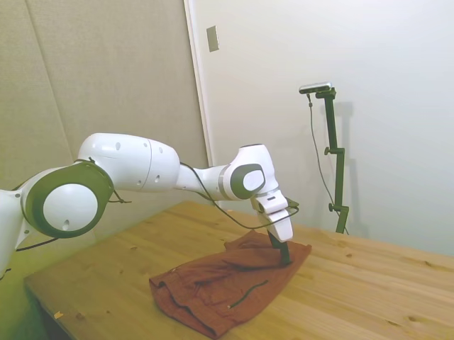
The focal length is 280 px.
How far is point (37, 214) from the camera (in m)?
0.37
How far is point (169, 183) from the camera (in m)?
0.55
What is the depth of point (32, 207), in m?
0.37
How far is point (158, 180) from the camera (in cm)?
52.9
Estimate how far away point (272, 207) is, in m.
0.69
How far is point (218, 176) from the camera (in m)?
0.70
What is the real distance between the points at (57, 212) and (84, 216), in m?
0.04
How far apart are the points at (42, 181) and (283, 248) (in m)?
0.58
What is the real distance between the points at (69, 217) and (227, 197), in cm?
38.4
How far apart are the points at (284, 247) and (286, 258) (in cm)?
3.8
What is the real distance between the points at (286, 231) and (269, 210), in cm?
6.6
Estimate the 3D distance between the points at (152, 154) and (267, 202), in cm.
33.1
